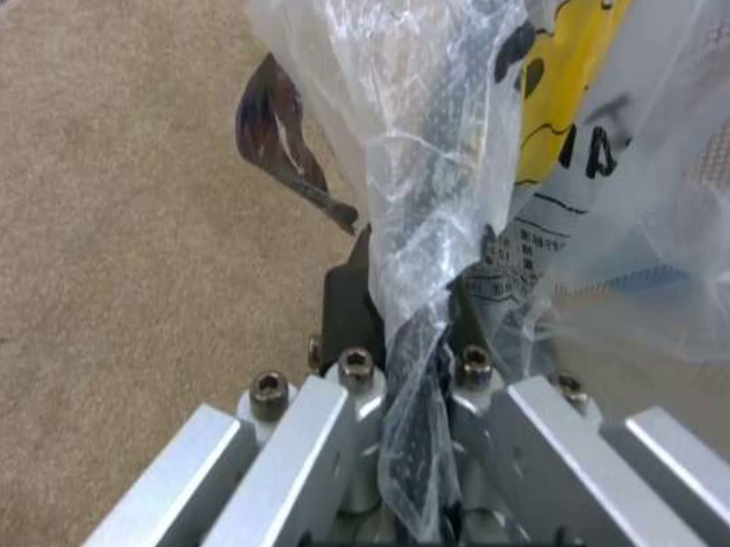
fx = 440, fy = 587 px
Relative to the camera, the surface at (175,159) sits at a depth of 0.406 metres.
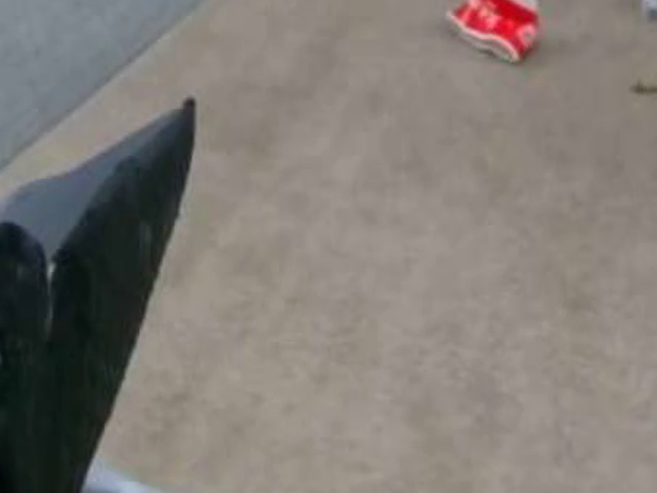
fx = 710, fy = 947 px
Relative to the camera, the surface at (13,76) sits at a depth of 1.194 metres.
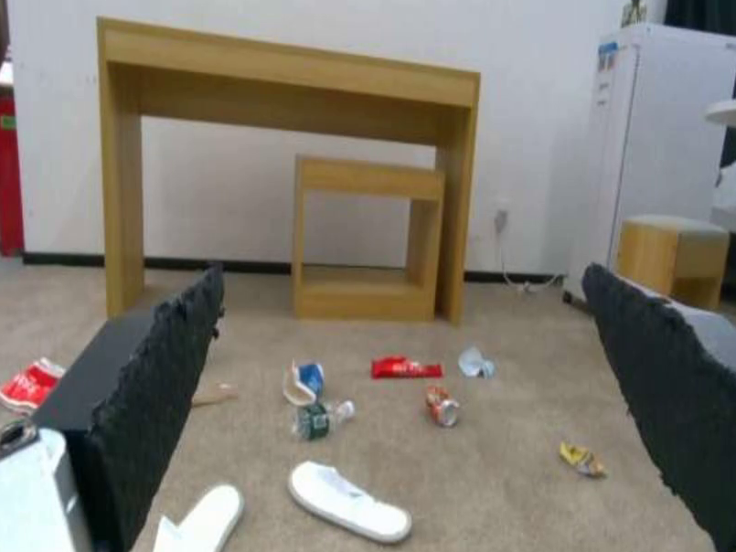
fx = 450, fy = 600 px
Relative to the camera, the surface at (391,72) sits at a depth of 1.691 metres.
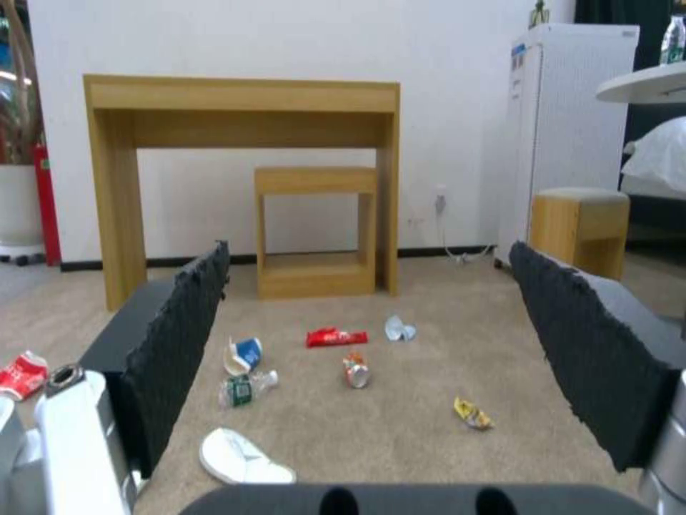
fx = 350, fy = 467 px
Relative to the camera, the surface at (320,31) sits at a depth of 2.133 metres.
